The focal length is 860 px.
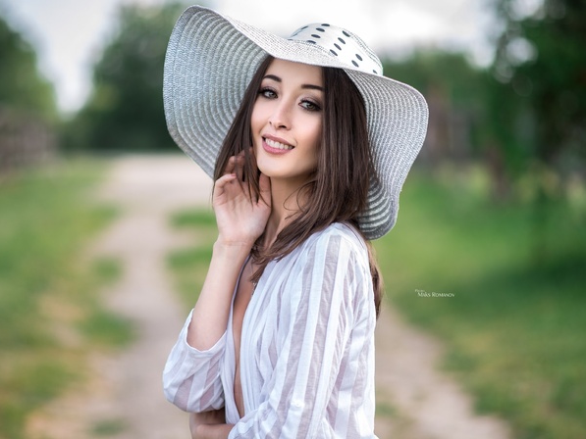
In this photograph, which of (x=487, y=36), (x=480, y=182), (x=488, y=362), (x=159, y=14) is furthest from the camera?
(x=159, y=14)

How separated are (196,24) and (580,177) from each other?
6558 mm

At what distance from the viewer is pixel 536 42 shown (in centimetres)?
709

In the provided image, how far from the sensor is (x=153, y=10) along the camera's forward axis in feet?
167

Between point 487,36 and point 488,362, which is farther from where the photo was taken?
point 487,36

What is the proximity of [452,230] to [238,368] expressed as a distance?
9913mm

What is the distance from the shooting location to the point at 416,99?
6.70 ft

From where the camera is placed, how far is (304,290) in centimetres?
181

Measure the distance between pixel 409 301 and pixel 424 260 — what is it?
1.70m

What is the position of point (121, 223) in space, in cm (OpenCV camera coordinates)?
(-255, 7, 1276)

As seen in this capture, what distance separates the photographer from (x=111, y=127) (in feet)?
142

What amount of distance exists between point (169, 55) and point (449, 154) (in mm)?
18317

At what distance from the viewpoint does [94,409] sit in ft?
17.6

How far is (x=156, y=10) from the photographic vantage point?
167ft

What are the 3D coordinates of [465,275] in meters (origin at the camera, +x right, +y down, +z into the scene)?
(1.75, 0.57, 8.71)

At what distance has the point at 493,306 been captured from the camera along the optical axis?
7394 millimetres

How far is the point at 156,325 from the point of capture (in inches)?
287

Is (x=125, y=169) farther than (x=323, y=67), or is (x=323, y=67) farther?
(x=125, y=169)

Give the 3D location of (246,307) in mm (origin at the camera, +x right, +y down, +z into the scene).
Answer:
(-117, 222, 2172)

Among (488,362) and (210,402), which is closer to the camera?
(210,402)

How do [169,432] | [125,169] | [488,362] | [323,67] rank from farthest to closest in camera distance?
[125,169], [488,362], [169,432], [323,67]

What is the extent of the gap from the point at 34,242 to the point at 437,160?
11.7 m

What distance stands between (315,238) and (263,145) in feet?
1.05
